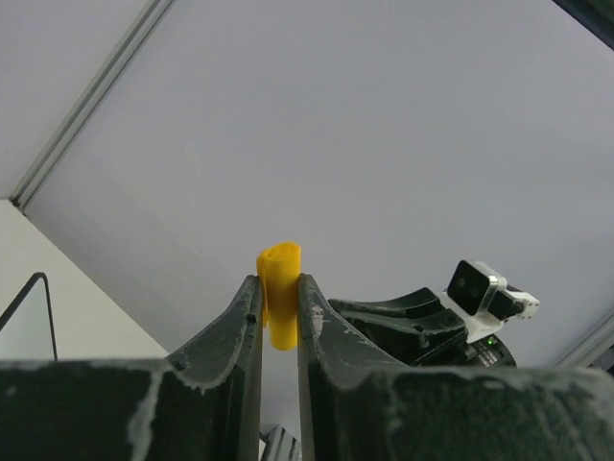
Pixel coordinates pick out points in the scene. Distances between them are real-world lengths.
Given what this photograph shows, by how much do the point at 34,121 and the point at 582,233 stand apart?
1.028 meters

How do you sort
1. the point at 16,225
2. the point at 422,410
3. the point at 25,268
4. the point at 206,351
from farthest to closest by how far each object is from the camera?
1. the point at 16,225
2. the point at 25,268
3. the point at 206,351
4. the point at 422,410

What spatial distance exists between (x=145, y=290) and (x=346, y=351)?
859 millimetres

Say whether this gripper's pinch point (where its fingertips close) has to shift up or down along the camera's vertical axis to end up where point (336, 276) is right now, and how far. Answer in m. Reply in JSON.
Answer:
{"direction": "down", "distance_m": 0.070}

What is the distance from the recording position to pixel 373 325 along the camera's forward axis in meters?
0.332

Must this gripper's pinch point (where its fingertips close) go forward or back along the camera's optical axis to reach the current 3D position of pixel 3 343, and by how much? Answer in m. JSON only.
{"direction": "forward", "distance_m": 0.175}

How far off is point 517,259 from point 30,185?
98.7 cm

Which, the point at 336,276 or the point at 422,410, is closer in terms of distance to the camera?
the point at 422,410

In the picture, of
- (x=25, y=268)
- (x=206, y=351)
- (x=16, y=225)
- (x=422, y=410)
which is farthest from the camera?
(x=16, y=225)

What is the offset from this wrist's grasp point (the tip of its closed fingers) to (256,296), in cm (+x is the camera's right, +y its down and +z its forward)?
(-0.5, 0.0, -3.1)

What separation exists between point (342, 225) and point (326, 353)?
0.731 m

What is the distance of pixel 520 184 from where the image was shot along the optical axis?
769mm

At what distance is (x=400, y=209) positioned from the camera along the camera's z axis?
2.605ft

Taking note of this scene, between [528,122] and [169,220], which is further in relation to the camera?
[169,220]

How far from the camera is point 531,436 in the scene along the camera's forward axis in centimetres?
3.2

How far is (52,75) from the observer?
0.700 m

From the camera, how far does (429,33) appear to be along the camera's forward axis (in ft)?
2.483

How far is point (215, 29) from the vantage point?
79.1 centimetres

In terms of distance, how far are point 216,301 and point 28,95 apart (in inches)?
19.85

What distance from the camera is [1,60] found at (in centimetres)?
59.6

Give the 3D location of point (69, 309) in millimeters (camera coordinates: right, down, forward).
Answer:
(-405, 135, 681)

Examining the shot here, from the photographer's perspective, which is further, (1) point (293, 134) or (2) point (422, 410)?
(1) point (293, 134)

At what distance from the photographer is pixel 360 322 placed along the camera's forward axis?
0.328m

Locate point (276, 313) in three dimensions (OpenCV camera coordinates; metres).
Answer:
(-0.011, 0.029, 0.142)

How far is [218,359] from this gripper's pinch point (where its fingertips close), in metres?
0.073

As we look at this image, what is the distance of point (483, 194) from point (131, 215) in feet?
2.271

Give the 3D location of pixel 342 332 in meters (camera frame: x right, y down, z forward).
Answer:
(0.008, 0.023, 0.092)
